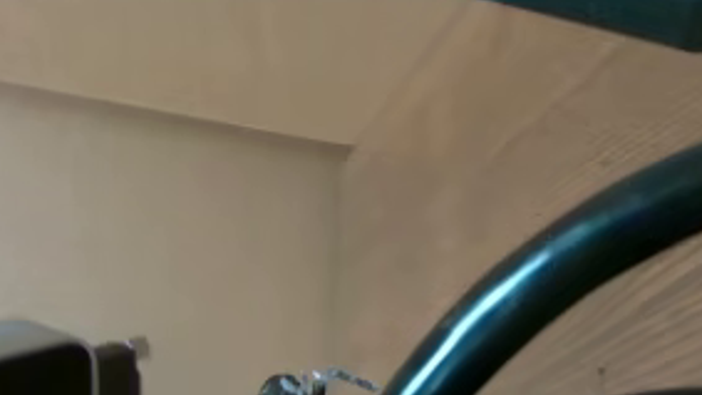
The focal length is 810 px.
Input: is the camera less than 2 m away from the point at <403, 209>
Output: yes
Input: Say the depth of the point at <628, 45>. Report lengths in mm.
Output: 450 mm
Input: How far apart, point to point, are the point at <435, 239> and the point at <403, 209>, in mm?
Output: 109 mm
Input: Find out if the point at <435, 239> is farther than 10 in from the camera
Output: yes
